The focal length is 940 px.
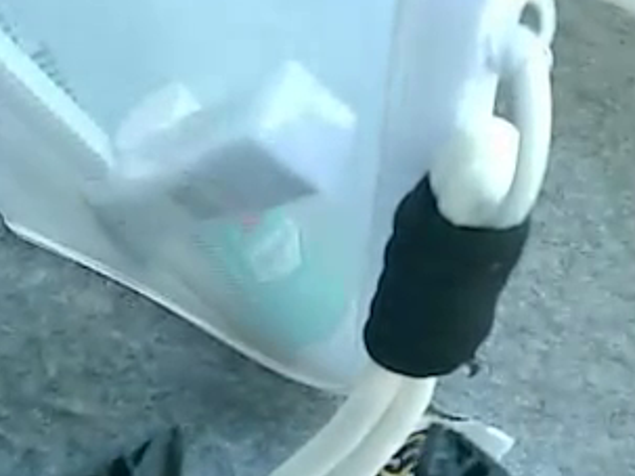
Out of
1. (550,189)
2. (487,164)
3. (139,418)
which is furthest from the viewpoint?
(550,189)

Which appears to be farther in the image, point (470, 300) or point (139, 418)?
point (139, 418)

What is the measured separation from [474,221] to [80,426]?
0.15m

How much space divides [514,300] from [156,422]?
12.2 centimetres

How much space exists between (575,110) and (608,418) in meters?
0.14

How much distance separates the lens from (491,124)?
124 mm

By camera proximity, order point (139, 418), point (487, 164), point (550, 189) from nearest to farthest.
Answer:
point (487, 164) → point (139, 418) → point (550, 189)

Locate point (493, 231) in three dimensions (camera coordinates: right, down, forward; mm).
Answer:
(24, -1, 130)

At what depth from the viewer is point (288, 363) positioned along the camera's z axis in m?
0.26

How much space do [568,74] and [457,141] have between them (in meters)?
0.28

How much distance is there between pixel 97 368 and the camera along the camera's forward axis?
0.25 meters

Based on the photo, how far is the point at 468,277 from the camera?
13.4cm

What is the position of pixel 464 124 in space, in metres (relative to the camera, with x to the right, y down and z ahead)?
(0.019, -0.015, 0.124)

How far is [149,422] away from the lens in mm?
247

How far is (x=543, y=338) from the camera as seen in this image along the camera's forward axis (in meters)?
0.29

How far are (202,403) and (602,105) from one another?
0.21 meters

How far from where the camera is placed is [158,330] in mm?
266

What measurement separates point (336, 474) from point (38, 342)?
12.4 centimetres

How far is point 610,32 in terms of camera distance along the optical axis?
0.41m

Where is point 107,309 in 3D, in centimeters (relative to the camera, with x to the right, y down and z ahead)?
(-6.0, 2.0, 26.7)

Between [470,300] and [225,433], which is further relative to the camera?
[225,433]

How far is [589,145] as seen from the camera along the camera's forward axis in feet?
1.18
